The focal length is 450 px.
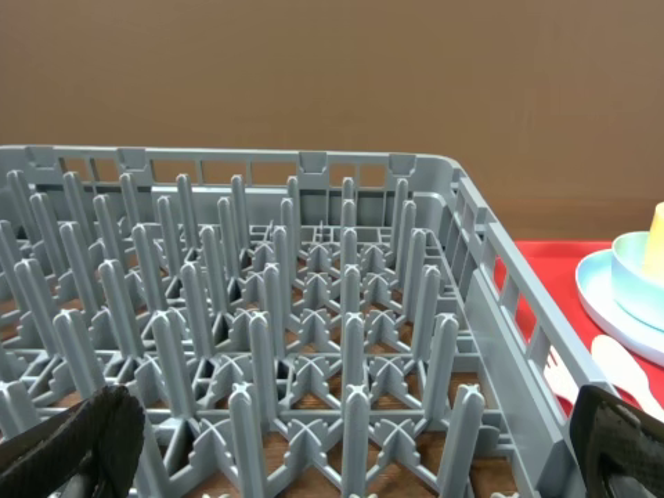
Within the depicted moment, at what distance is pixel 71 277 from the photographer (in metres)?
0.418

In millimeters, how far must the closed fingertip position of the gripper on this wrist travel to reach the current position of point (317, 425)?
182

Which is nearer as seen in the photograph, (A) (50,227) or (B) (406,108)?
(A) (50,227)

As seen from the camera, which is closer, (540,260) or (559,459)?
(559,459)

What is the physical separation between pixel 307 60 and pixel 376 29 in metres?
0.088

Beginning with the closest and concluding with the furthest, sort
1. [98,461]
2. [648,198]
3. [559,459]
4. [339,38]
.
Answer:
[98,461], [559,459], [339,38], [648,198]

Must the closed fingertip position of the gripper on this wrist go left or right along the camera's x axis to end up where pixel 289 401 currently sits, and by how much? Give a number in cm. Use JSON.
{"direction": "left", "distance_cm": 3.2}

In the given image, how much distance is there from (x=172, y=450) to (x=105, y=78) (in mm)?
469

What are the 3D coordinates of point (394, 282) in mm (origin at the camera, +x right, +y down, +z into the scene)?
(59, 31, 415)

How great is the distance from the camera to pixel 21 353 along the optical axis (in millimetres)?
335

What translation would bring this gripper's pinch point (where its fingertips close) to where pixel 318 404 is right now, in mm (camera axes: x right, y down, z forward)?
(-13, 70, 206)

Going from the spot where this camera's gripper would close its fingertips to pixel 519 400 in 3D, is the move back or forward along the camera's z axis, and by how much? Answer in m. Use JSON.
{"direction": "forward", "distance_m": 0.161}

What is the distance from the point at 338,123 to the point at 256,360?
389mm

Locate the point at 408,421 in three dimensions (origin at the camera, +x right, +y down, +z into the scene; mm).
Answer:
(47, 104, 269)

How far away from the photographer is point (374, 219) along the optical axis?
495mm

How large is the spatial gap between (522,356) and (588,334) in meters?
0.150

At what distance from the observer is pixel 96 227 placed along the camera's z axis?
0.470m

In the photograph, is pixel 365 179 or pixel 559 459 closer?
pixel 559 459

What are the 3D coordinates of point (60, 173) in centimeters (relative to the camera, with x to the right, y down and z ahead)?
(-27.9, -7.8, 47.5)

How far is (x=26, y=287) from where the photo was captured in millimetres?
296

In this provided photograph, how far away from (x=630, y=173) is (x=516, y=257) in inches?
17.79

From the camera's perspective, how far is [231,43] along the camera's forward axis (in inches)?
20.90

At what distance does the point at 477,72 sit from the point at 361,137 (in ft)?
0.537

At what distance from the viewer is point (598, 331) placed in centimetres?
37.4

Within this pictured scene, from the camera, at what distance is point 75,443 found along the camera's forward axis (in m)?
0.077

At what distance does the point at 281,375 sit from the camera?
323 mm

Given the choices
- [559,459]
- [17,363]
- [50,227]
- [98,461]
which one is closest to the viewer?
[98,461]
